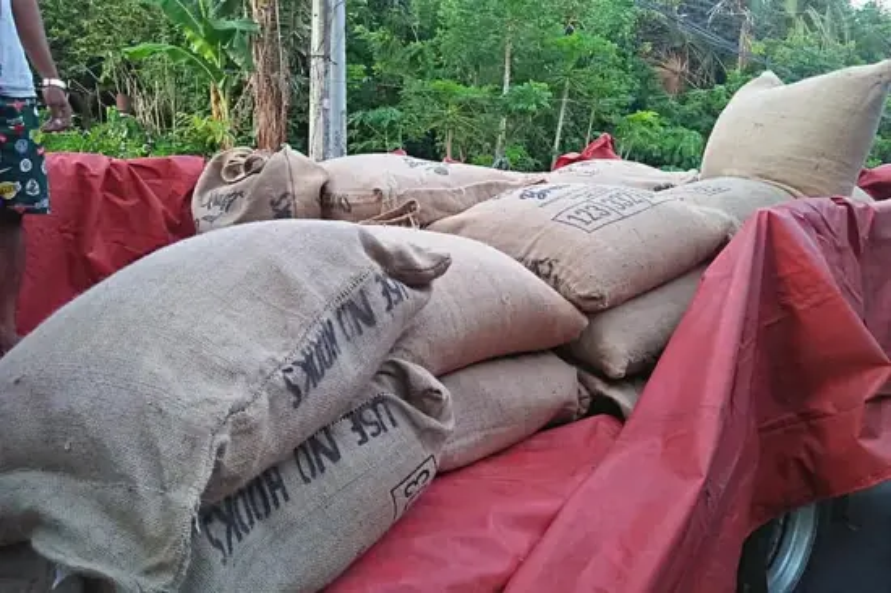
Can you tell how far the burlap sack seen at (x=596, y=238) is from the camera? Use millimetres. 3591
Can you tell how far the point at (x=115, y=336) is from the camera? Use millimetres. 2603
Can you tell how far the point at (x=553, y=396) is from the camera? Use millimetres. 3367
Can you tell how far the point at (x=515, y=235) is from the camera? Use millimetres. 3706
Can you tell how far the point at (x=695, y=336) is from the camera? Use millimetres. 3195
